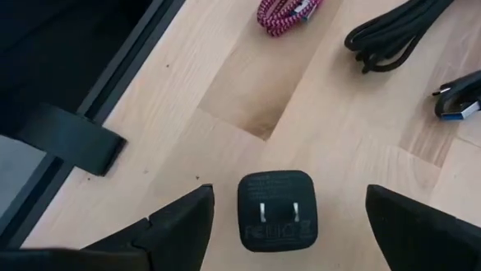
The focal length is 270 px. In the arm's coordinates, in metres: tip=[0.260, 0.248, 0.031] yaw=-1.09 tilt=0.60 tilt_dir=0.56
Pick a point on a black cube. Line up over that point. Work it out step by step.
Black cube: pixel (278, 210)
Where the gripper would land: (289, 195)
Gap right in the image ~ -0.005 m
Gap up in the image ~ -0.007 m
Image right, in the arm's axes = (cos(yaw), sin(yaw)) = (cos(-1.09), sin(-1.09)) = (0.462, -0.887)
Image up, in the arm's axes = (-sin(yaw), cos(yaw)) = (0.887, 0.462)
Move = gap right * image right + gap up * image up = -0.005 * (0.462, -0.887) + (-0.007) * (0.887, 0.462) = (-0.009, 0.001) m
Target = tip + move = (0.260, 0.248) + (-0.009, 0.001) = (0.251, 0.249) m
Length of the move = sqrt((-0.009)**2 + 0.001**2) = 0.009 m
Lined up before moving (within 0.02 m)? 0.009 < 0.02, so yes
